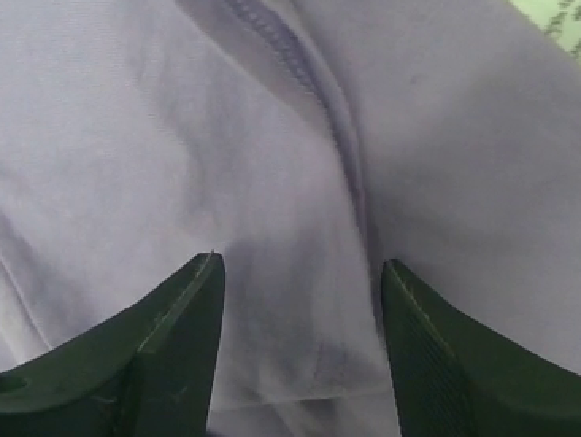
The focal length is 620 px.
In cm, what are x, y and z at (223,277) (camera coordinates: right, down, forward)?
(-1.6, 1.4, 15.5)

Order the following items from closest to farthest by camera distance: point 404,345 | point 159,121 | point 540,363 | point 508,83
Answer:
1. point 540,363
2. point 404,345
3. point 508,83
4. point 159,121

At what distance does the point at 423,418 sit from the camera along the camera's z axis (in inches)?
3.75

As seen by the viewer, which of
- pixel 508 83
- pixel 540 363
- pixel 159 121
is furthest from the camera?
pixel 159 121

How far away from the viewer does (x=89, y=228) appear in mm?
185

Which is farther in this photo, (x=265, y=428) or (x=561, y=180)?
(x=265, y=428)

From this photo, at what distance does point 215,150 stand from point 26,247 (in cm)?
7.2

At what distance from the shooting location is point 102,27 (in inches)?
6.74

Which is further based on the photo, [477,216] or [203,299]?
[477,216]

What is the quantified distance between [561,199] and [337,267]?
5.6 cm

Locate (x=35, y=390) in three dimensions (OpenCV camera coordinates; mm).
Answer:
(-29, 19, 71)

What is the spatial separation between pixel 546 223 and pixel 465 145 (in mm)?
26

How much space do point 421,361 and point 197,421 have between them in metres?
0.05

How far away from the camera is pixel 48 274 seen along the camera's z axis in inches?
7.50

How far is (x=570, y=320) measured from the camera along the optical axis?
5.66 inches

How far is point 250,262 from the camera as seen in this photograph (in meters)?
0.17

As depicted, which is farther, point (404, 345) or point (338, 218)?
point (338, 218)

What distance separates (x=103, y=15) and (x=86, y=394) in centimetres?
13.0

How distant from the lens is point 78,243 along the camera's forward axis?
0.19 m

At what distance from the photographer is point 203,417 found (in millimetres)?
126

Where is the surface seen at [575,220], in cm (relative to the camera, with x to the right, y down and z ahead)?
(6.5, 0.0, 14.0)

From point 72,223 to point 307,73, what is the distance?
8.5 centimetres

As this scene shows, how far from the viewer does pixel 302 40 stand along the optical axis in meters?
0.15
